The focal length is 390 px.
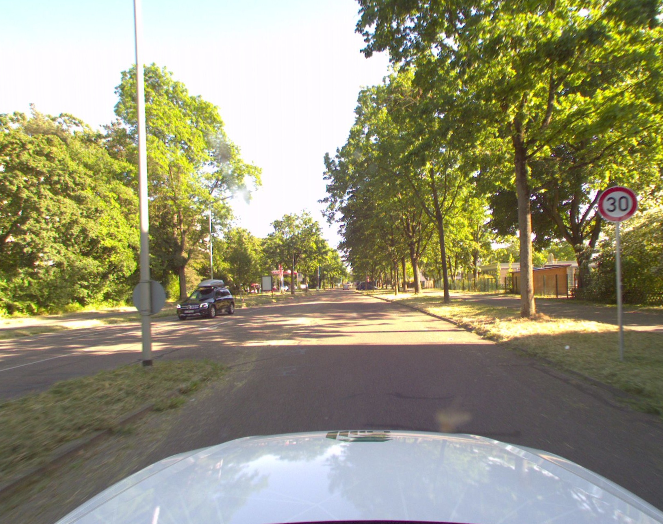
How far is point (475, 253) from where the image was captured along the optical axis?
4874 centimetres

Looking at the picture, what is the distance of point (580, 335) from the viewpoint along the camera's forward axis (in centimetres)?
860

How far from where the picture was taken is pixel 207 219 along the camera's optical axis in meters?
47.8

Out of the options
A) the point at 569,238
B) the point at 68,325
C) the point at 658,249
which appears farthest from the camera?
the point at 569,238

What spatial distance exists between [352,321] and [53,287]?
21.0 m

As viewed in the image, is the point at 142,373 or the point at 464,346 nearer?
the point at 142,373

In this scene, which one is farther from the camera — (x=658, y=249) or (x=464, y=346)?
(x=658, y=249)

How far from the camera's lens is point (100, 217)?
3033 centimetres

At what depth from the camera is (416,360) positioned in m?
7.58

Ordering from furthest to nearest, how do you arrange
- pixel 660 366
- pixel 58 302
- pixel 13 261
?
1. pixel 13 261
2. pixel 58 302
3. pixel 660 366

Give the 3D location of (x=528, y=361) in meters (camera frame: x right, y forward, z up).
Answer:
(3.68, 7.06, -1.83)

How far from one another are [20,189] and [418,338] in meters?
26.5

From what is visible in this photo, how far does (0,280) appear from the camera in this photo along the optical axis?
2566 centimetres

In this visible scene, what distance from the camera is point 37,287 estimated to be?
2554cm

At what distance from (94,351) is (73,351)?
70 centimetres

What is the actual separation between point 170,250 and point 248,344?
107 feet

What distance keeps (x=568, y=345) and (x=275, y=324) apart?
34.5 feet

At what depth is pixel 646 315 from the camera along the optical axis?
40.4 feet

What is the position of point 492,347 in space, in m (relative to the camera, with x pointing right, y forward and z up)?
(3.71, 8.74, -1.93)

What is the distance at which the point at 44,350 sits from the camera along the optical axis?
443 inches

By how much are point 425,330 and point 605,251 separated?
12368 mm

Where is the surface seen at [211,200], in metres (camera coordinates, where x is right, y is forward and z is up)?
(-11.73, 40.21, 6.00)

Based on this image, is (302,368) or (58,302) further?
(58,302)
